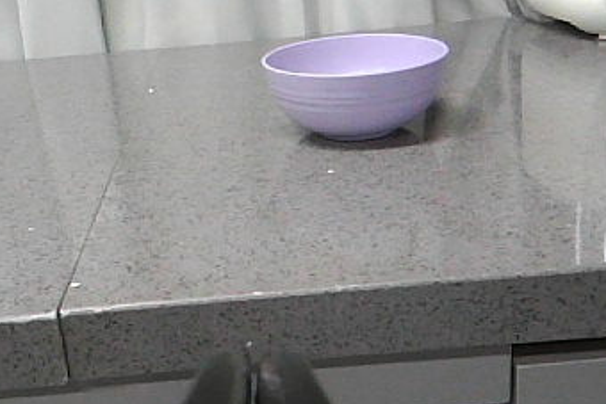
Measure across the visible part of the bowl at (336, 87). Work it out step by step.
Physical size ≈ 11.7 cm
Opposite edges: (271, 87), (439, 87)
Size in the image = 439 − 271 = 168 px
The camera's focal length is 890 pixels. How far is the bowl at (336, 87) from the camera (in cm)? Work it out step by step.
Distance from the camera = focal length × physical size ÷ size in the image = 890 × 11.7 ÷ 168 = 62.0 cm
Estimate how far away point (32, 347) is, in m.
0.44
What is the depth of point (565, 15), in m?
0.90
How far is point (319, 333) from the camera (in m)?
0.45
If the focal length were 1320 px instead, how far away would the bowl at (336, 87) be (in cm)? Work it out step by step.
Distance from the camera = focal length × physical size ÷ size in the image = 1320 × 11.7 ÷ 168 = 91.9 cm
